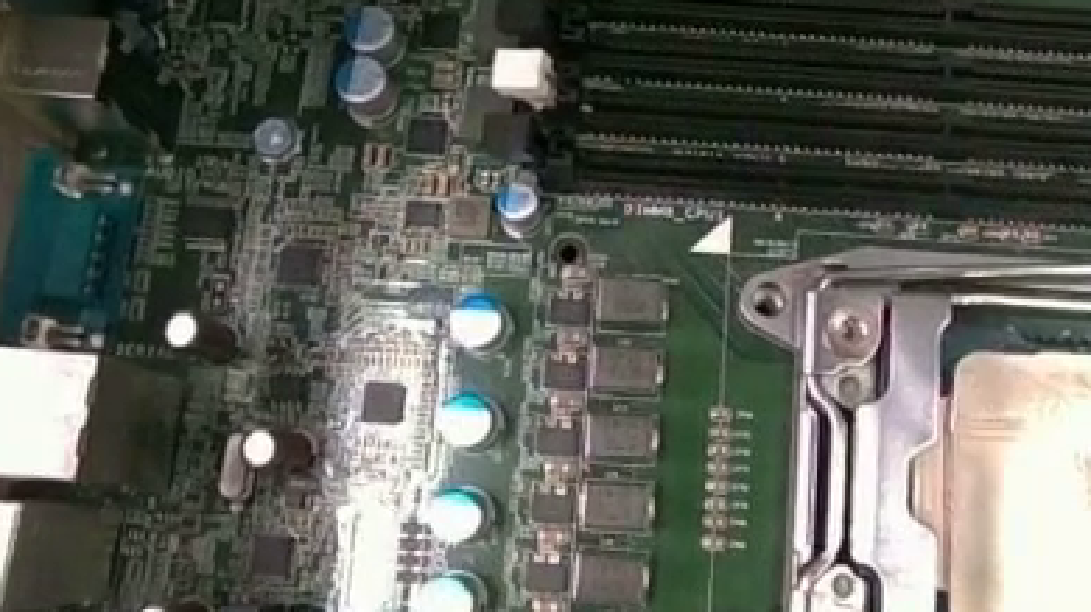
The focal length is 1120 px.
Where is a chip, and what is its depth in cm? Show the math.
Pixel: (614, 507)
Opposite edges: (580, 507), (653, 507)
Span in pixels = 653 - 580 = 73 px
Physical span ~ 1.1 cm
Distance from the camera = focal length * physical span / span in pixels = 1120 * 1.1 / 73 = 16.9 cm
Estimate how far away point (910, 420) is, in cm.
16.6
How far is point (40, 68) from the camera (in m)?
0.16
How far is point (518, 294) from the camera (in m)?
0.18
